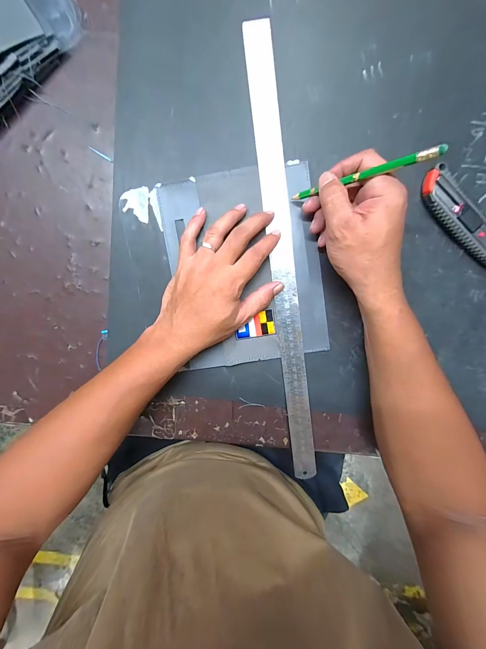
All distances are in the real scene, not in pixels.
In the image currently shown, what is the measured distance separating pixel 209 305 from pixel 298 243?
13.0 centimetres

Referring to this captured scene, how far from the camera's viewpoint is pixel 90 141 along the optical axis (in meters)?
0.298

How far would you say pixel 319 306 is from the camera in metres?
0.319

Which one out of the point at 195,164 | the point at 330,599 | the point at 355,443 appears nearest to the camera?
the point at 330,599

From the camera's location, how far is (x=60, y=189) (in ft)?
1.003

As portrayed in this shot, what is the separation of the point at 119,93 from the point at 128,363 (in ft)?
0.972

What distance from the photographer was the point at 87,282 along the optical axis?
321 mm

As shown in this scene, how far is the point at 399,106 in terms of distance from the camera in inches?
11.40

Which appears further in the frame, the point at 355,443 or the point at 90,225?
the point at 355,443

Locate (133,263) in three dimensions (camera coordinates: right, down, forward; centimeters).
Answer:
(-13.1, -7.3, 31.8)

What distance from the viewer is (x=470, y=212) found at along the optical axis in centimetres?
29.1

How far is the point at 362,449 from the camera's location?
346 millimetres

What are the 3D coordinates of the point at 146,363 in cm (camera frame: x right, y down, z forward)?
(-9.9, 4.0, 27.1)

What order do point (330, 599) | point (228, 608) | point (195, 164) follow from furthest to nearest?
point (195, 164), point (330, 599), point (228, 608)

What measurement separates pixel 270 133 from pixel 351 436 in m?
0.379

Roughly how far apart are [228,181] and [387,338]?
24.2 cm

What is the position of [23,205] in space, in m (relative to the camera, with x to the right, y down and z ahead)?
(-0.256, -0.138, 0.308)

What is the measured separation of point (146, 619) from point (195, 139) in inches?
16.85

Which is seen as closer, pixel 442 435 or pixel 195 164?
pixel 442 435

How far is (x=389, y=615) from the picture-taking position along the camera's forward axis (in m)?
0.228

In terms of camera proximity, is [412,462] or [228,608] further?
[412,462]

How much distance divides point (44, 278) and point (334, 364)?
37.2cm

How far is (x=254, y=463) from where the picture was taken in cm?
38.7
